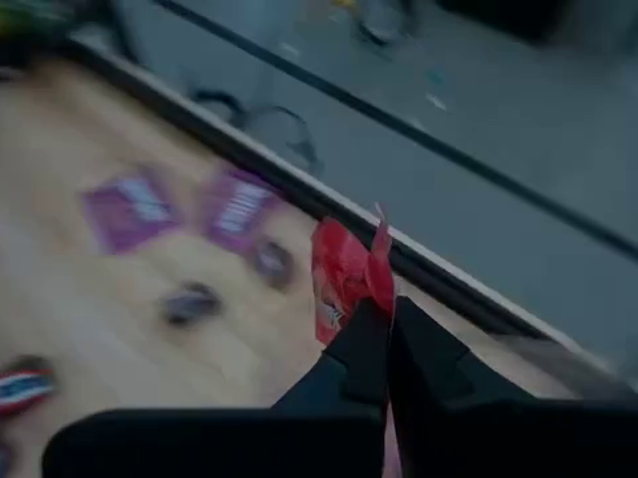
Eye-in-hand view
Input: For this image, determine the depth of the purple packet at [132, 211]. [cm]
Output: Around 40.8 centimeters
Input: Grasp planning: width of the purple packet at [132, 211]? [cm]
Output: Around 7.2 centimeters
